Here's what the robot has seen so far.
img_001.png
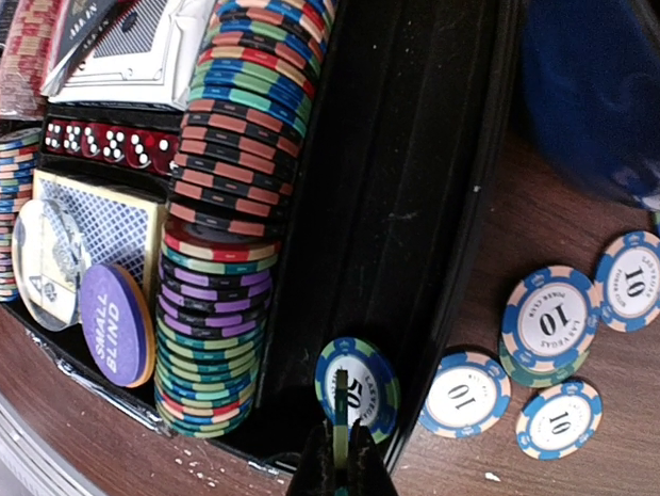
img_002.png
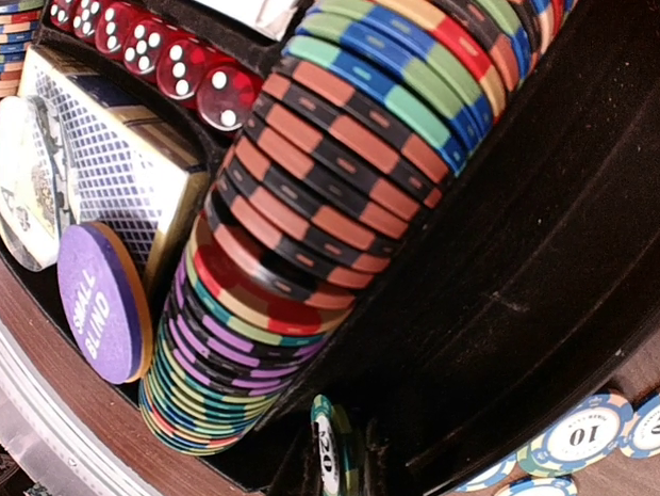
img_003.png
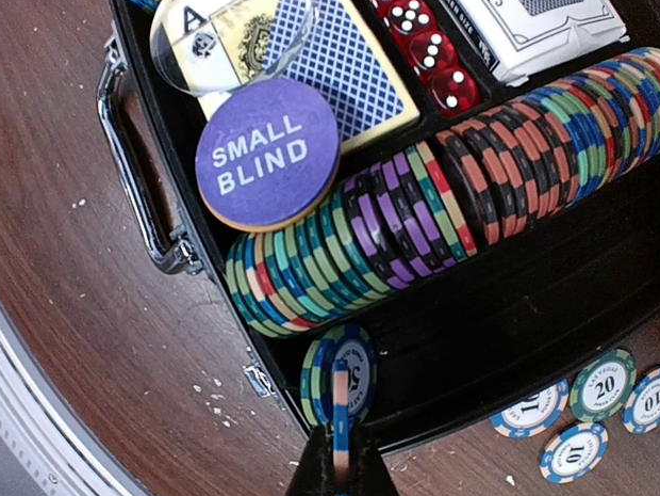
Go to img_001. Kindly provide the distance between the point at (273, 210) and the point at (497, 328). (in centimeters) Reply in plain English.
roughly 9.0 cm

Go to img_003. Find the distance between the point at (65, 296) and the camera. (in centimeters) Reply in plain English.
Roughly 17.3 cm.

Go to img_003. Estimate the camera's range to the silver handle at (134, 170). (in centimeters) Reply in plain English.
14.6 cm or so.

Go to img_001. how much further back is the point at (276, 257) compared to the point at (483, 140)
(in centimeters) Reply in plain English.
Looks like 2.7 cm.

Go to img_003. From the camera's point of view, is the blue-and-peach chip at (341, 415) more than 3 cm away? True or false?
true

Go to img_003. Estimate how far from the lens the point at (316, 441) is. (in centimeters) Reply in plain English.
The camera is 8.0 cm from the point at (316, 441).

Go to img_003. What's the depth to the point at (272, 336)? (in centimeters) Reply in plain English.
It's 11.3 cm away.

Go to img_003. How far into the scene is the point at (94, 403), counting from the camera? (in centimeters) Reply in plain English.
Estimated at 18.0 cm.

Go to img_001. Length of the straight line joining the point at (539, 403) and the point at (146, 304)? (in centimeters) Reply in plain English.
It's about 15.7 cm.

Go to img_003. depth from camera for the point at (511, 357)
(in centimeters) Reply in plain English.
Its depth is about 11.8 cm.

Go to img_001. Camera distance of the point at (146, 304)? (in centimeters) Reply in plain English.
12.2 cm from the camera.

